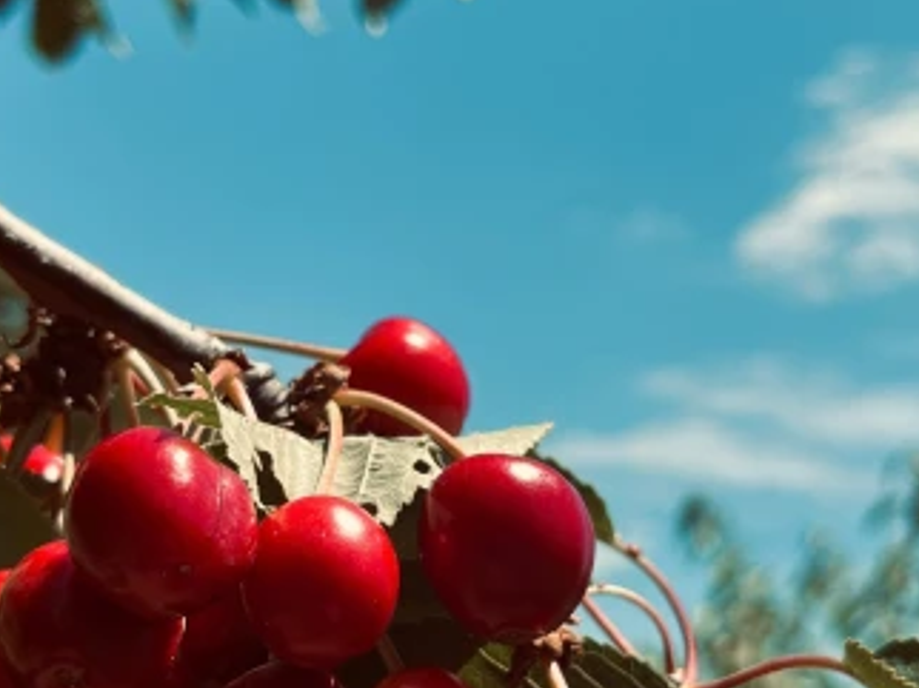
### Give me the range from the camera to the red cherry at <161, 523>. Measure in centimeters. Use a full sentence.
From the viewpoint of this photo, the red cherry at <161, 523> is 29.9 centimeters away.

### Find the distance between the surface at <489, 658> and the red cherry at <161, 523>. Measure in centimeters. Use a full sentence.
The direct distance between the surface at <489, 658> and the red cherry at <161, 523> works out to 5.7 centimeters.

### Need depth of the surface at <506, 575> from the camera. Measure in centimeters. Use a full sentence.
The surface at <506, 575> sits 31.2 centimeters from the camera.

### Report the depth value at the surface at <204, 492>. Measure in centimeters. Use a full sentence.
The camera's distance to the surface at <204, 492> comes out to 30.3 centimeters.

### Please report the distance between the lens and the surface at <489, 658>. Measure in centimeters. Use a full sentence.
The camera is separated from the surface at <489, 658> by 33.8 centimeters.

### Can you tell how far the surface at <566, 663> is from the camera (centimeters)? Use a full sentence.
The distance between the lens and the surface at <566, 663> is 33.8 centimeters.

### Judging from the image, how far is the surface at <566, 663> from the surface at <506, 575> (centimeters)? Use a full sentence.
From the surface at <566, 663> to the surface at <506, 575> it is 3.0 centimeters.

